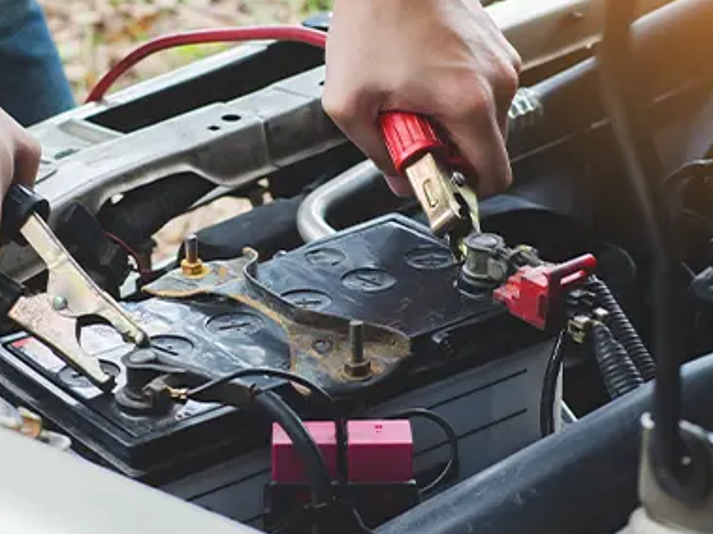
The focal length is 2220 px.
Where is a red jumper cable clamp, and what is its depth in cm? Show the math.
Position in the image: (431, 173)
Edge pixels: (396, 111), (465, 237)
Size in pixels = √((465 - 396)² + (237 - 111)²) = 144 px
Real size ≈ 8.5 cm
Depth = focal length · real size / size in pixels = 2220 · 8.5 / 144 = 131.0 cm
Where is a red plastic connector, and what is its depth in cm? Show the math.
Position in the image: (364, 452)
Edge pixels: (271, 455), (411, 450)
Size in pixels = √((411 - 271)² + (455 - 450)²) = 140 px
Real size ≈ 7.1 cm
Depth = focal length · real size / size in pixels = 2220 · 7.1 / 140 = 112.6 cm
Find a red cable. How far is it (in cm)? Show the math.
Position in the image: (202, 40)
Edge pixels: (93, 85), (324, 32)
Size in pixels = √((324 - 93)² + (85 - 32)²) = 237 px
Real size ≈ 17.6 cm
Depth = focal length · real size / size in pixels = 2220 · 17.6 / 237 = 164.9 cm
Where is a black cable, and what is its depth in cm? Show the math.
Position in the image: (266, 375)
Edge pixels: (192, 388), (333, 397)
Size in pixels = √((333 - 192)² + (397 - 388)²) = 141 px
Real size ≈ 7.4 cm
Depth = focal length · real size / size in pixels = 2220 · 7.4 / 141 = 116.5 cm
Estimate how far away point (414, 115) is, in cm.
134.8
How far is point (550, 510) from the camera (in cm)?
104.2
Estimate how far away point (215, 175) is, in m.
1.51
